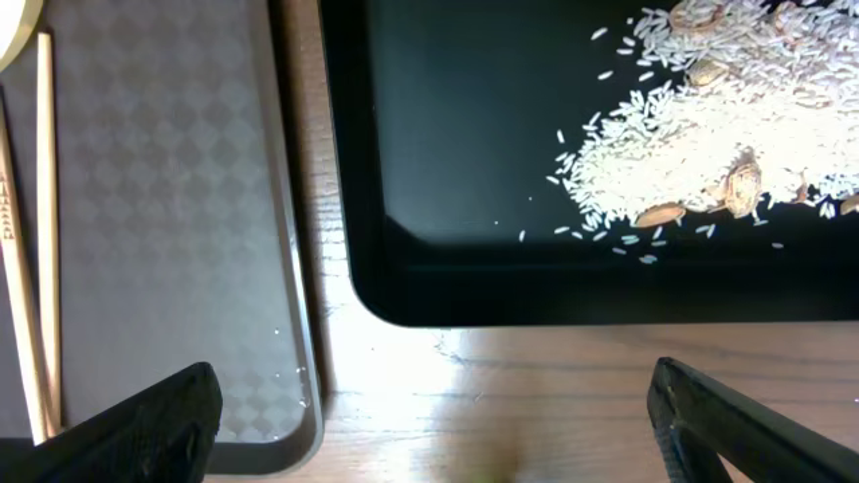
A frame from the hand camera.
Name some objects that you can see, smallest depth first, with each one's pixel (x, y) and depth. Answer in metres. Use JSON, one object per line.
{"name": "white rice pile", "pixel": [787, 95], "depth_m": 0.181}
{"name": "black plastic tray", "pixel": [451, 118], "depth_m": 0.196}
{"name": "brown almond", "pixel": [658, 215], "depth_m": 0.205}
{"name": "wooden chopstick", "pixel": [46, 153], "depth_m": 0.209}
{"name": "gray baking tray", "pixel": [179, 243], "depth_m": 0.225}

